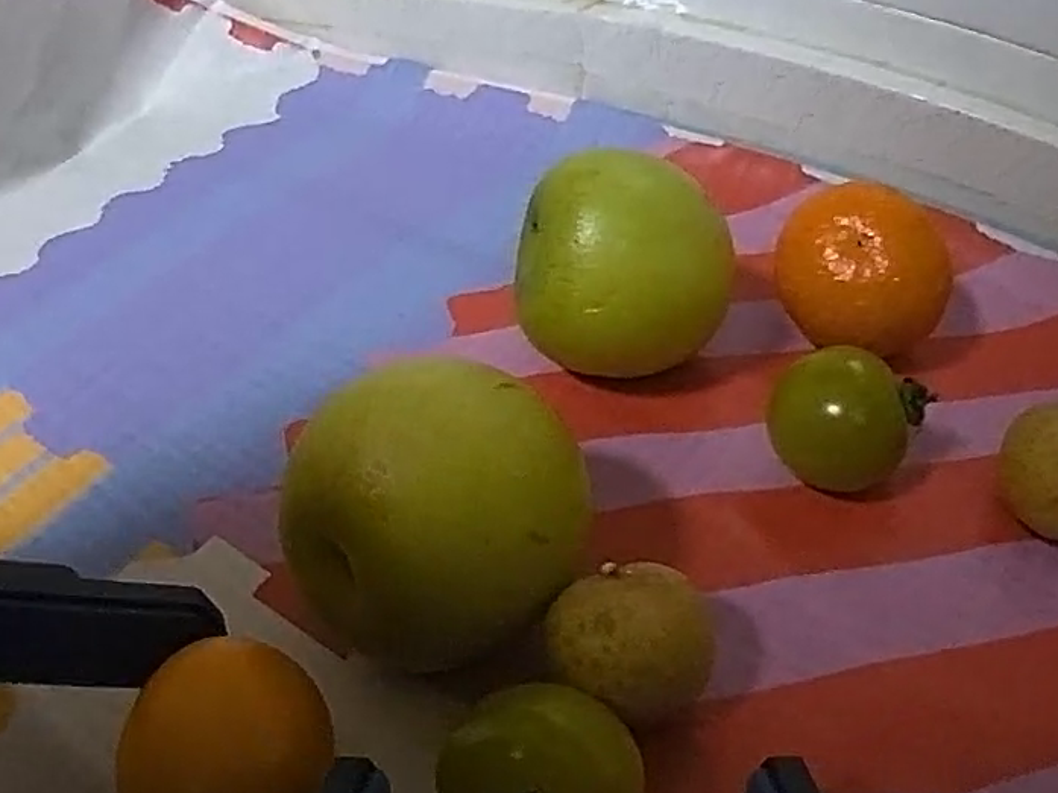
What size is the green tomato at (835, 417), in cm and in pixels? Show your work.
Actual span ≈ 2.8 cm
Edge pixels: (774, 386), (905, 452)
Span in pixels = sqrt((905 - 774)^2 + (452 - 386)^2) = 147 px
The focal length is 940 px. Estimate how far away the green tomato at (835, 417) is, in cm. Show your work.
Distance from the camera = focal length * actual span / span in pixels = 940 * 2.8 / 147 = 17.9 cm
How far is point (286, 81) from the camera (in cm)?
32.8
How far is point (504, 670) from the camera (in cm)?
15.3
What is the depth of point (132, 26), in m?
0.319
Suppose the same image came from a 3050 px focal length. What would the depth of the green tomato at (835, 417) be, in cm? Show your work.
Distance from the camera = focal length * actual span / span in pixels = 3050 * 2.8 / 147 = 58.1 cm
